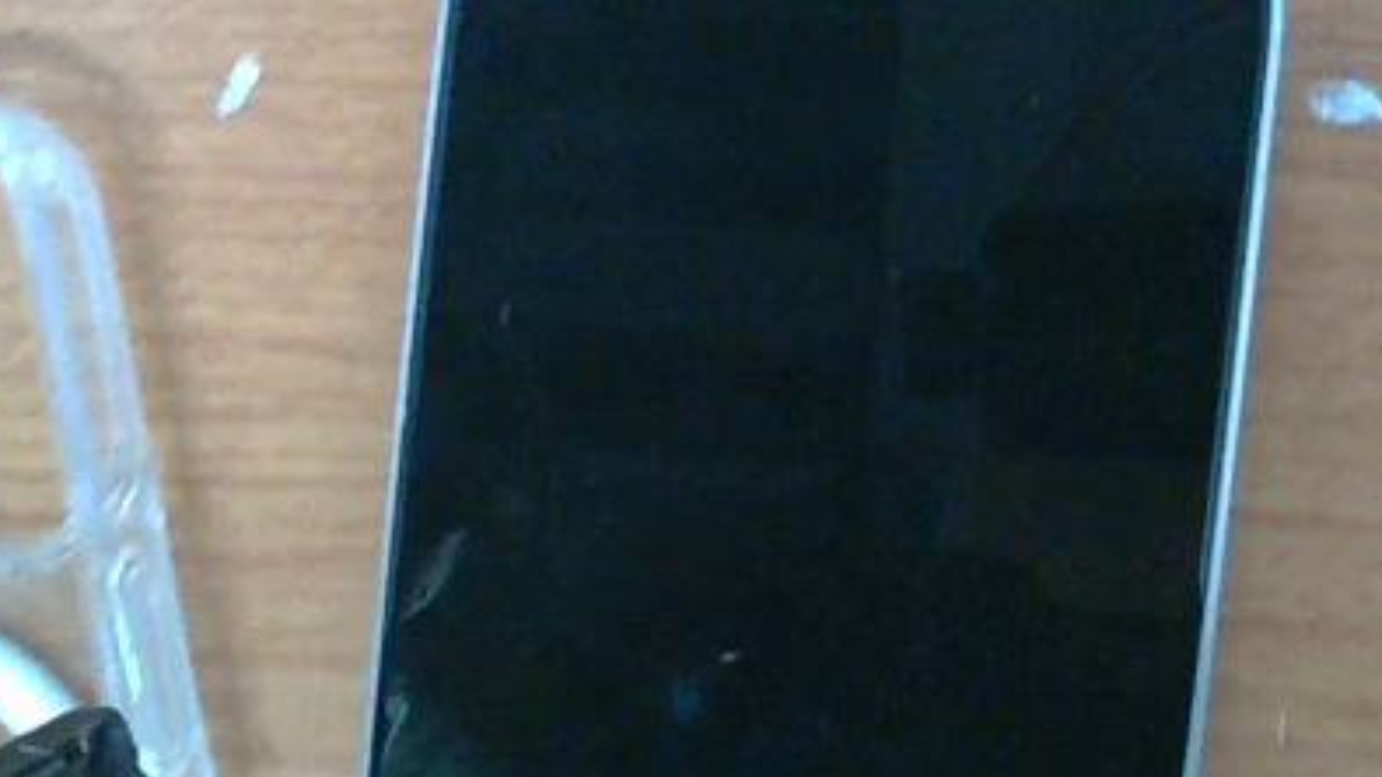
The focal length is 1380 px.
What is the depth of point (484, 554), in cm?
12.1
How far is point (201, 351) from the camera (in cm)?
13.4
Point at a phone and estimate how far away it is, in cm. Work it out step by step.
Position in the image: (841, 208)
Opposite edges: (391, 480), (1220, 565)
Apparent size = √((1220 - 391)² + (565 - 480)²) = 833 px
Real size ≈ 7.1 cm
Depth = focal length · real size / apparent size = 1380 · 7.1 / 833 = 11.8 cm
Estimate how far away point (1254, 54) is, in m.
0.11
